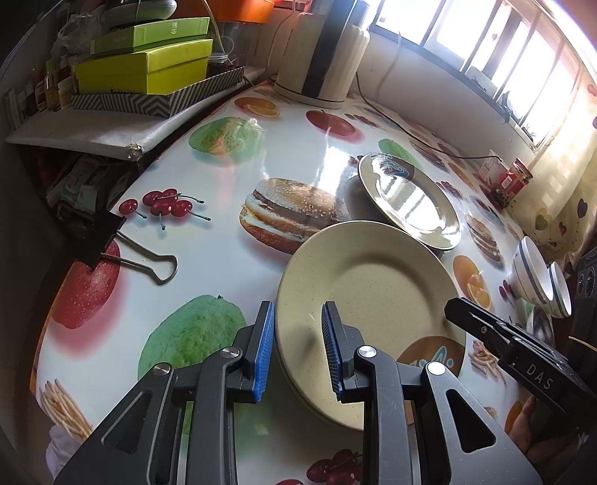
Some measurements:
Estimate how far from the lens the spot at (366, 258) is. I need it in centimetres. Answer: 16.3 cm
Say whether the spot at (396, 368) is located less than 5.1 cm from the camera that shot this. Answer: No
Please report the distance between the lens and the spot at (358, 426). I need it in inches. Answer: 3.6 in
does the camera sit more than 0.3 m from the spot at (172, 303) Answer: No
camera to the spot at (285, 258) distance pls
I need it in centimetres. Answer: 16.9 cm
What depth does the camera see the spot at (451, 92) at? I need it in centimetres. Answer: 41.7 cm
